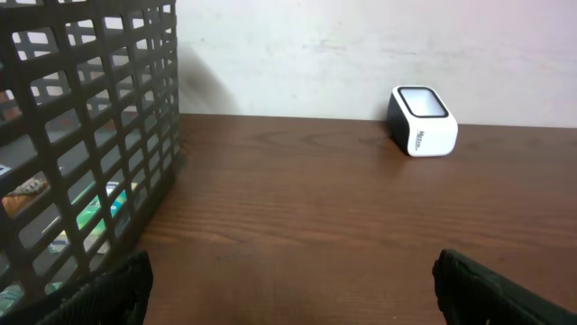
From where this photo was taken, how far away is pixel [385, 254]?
Maybe 12.2 in.
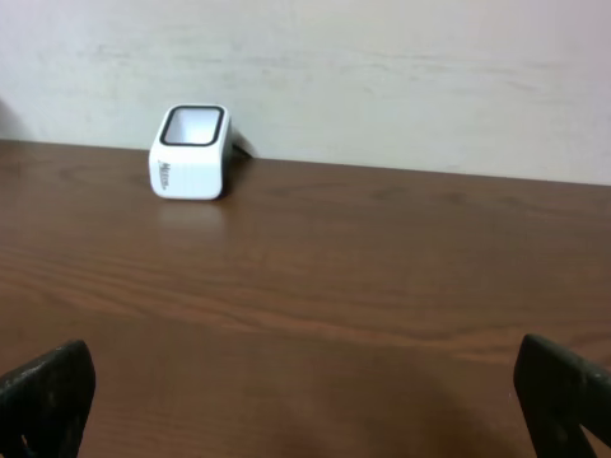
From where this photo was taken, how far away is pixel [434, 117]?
Maybe 22.0 in.
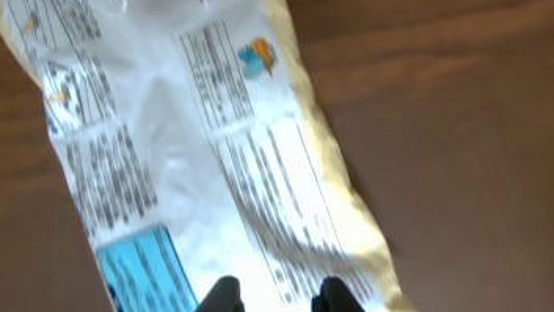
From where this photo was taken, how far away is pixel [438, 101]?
Maybe 9.9 in.
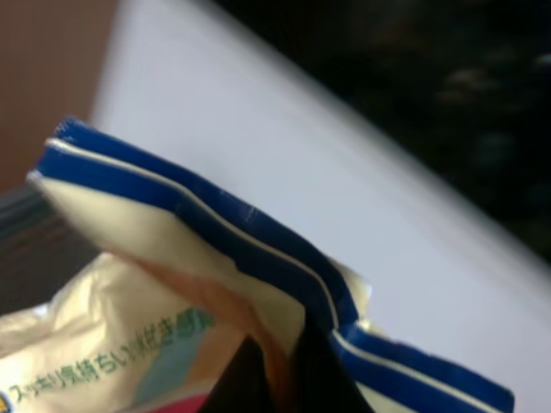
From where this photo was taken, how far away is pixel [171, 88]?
Maybe 24.8 in.
